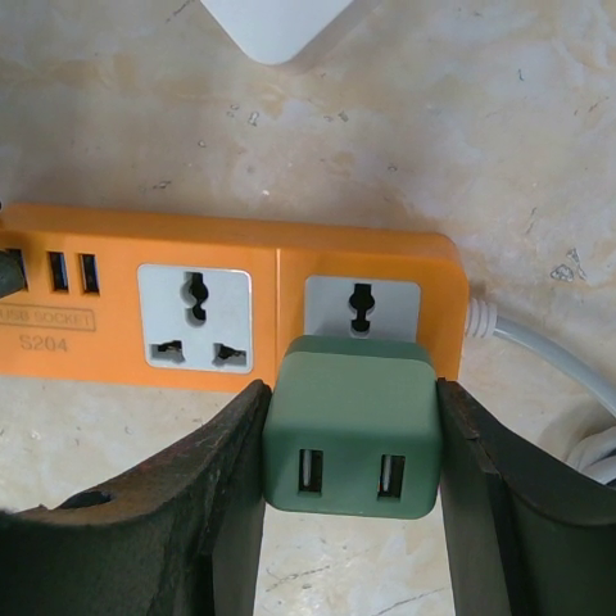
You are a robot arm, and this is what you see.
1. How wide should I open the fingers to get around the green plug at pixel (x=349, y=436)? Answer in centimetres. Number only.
3.8
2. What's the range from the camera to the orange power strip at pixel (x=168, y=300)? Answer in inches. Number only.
6.5
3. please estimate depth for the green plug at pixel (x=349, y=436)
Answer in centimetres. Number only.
11.9
